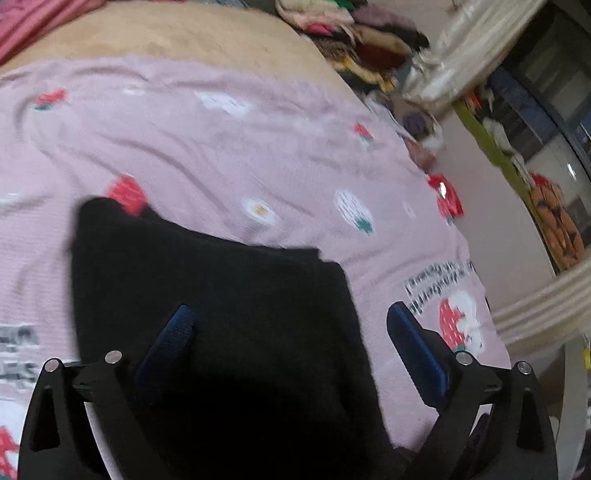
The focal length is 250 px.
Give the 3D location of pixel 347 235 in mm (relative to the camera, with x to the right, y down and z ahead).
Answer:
(64, -5, 305)

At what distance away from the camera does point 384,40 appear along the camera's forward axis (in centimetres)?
114.9

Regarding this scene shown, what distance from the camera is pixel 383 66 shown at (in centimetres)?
132.0

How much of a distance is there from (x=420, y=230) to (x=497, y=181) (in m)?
1.35

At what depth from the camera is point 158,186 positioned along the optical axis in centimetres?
21.5

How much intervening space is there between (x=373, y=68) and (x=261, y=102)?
142.6 centimetres

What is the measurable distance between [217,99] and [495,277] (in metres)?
1.70

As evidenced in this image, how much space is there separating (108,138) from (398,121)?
57.79 inches

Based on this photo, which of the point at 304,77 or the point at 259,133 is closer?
the point at 259,133

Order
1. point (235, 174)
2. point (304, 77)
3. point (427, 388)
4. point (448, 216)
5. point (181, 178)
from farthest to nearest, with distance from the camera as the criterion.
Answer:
point (304, 77), point (448, 216), point (235, 174), point (181, 178), point (427, 388)

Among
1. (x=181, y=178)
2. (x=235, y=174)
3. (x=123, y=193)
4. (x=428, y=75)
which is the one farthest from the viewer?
(x=428, y=75)

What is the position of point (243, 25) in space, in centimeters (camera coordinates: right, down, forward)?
(-20.2, -87.1, 71.8)

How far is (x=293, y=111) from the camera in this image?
16.05 inches

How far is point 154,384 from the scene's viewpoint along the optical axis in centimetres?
6.6

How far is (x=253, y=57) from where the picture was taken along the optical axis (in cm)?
54.0

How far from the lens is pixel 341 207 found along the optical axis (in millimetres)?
331

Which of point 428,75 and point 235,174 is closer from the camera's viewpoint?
point 235,174

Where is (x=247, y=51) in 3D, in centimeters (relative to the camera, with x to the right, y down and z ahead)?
(-13.3, -53.8, 55.3)

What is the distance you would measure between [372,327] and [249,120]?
323 mm

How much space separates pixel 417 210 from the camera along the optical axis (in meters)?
0.44

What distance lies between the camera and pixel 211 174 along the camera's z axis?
0.827 feet

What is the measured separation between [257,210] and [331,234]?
0.304 ft
